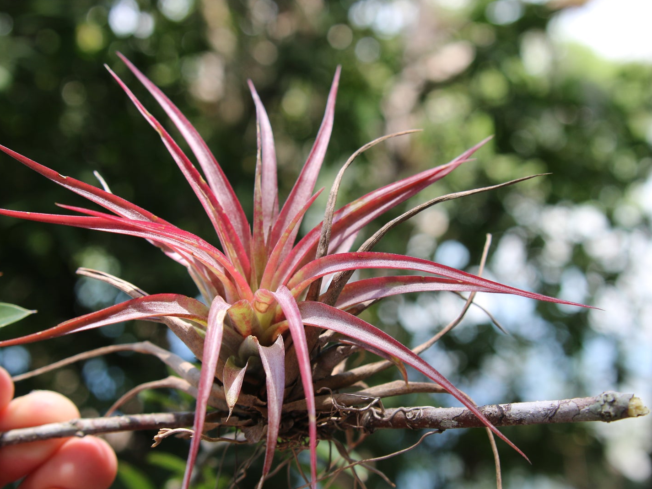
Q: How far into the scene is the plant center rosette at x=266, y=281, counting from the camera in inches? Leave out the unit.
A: 6.4
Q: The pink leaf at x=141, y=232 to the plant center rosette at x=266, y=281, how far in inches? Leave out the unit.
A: 1.2
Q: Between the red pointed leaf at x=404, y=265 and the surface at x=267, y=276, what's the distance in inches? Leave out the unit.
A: 1.3
